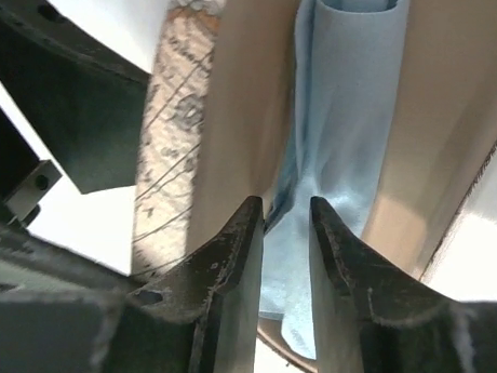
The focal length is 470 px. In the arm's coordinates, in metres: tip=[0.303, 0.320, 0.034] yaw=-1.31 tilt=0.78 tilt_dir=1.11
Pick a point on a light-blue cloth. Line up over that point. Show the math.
Light-blue cloth: pixel (351, 18)
Going straight down, the gripper lands at: (284, 205)
Error right in the picture: about 0.021 m
Error up in the picture: about 0.061 m
Picture right, in the arm's axes = (cos(yaw), sin(yaw)) = (cos(-1.31), sin(-1.31)) = (0.258, -0.966)
Picture up, in the arm's axes = (-sin(yaw), cos(yaw)) = (0.966, 0.258)
Move = error right * picture right + error up * picture up = 0.021 * (0.258, -0.966) + 0.061 * (0.966, 0.258) = (0.064, -0.005) m
Target = tip + move = (0.303, 0.320) + (0.064, -0.005) = (0.367, 0.315) m
Length of the move = sqrt(0.064^2 + (-0.005)^2) = 0.064 m
Lined up before the move (within 0.02 m)? 0.064 >= 0.02, so no
